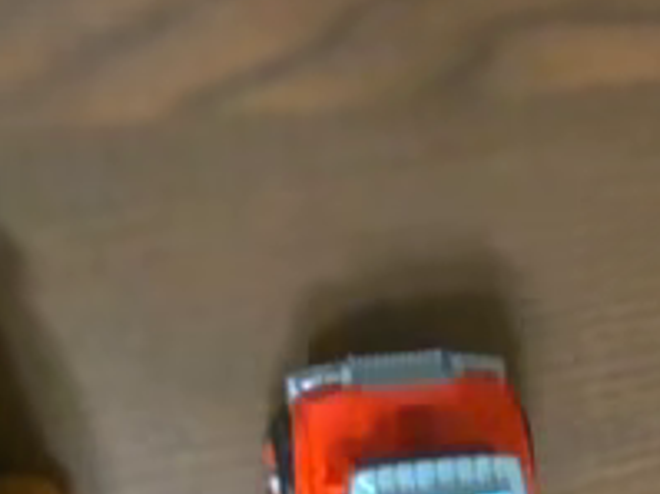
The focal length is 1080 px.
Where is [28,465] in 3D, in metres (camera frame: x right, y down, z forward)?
(-0.079, 0.058, 0.280)

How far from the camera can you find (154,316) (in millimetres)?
285

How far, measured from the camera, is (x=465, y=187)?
0.965ft

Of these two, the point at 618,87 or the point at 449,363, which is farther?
the point at 618,87

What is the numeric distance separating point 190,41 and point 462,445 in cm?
12.8

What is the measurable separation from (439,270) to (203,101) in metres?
0.077

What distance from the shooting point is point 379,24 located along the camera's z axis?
0.294m

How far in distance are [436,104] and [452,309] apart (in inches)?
2.18

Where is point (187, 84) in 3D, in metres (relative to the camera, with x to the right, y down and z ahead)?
(-0.037, -0.042, 0.289)

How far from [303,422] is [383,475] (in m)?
0.033

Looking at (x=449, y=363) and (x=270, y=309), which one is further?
(x=270, y=309)

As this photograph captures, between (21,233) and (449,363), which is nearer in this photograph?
(449,363)

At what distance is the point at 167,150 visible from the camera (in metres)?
0.287

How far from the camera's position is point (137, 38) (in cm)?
28.8

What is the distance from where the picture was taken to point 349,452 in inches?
9.60

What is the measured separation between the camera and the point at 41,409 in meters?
0.281

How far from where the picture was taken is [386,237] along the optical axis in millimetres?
291

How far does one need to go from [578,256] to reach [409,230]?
0.156 feet

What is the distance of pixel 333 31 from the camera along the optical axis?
11.53 inches

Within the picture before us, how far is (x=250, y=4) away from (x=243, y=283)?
2.88 inches

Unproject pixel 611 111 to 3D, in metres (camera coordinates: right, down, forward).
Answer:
(0.077, -0.037, 0.299)
